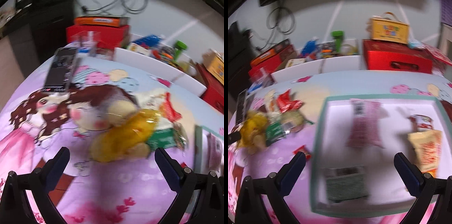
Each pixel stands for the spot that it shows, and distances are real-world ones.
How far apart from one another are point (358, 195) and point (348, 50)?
489 mm

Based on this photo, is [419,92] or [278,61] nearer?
[419,92]

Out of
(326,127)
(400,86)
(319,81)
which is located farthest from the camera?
(319,81)

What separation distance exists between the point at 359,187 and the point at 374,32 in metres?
0.62

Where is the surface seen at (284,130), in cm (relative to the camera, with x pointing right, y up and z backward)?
(-11.2, -3.5, -19.0)

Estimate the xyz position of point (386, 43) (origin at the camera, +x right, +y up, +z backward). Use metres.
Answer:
(0.240, 0.383, -0.445)

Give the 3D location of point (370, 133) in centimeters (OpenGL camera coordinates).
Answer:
(4.9, -3.4, -16.3)

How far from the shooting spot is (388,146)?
0.17 metres

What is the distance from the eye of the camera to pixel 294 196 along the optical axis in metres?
0.14

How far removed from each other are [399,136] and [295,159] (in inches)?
7.28

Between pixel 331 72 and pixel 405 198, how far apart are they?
1.472ft

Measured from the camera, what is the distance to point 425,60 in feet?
1.07

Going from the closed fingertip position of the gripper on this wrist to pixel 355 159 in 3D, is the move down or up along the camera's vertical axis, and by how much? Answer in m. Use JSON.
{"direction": "down", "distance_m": 0.035}

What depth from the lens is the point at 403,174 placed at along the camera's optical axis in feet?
0.23

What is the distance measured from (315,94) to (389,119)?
207mm

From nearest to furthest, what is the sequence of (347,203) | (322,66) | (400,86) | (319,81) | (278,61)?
(347,203)
(400,86)
(319,81)
(322,66)
(278,61)

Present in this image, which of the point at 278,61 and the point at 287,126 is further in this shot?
the point at 278,61

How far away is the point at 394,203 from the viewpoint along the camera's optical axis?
0.349ft

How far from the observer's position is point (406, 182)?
61 millimetres

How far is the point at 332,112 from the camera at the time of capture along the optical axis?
245 mm

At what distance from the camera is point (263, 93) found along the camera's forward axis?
0.39 meters

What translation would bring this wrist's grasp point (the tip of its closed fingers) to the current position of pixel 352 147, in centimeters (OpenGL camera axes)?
(1.0, -1.6, -6.2)

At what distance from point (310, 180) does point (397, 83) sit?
0.33 m

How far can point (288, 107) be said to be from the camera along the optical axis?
9.85 inches

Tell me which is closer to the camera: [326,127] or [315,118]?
[326,127]

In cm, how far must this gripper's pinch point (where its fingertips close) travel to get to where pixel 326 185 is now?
6.7

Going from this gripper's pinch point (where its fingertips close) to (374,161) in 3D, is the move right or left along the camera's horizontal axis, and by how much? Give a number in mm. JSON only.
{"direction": "right", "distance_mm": 48}
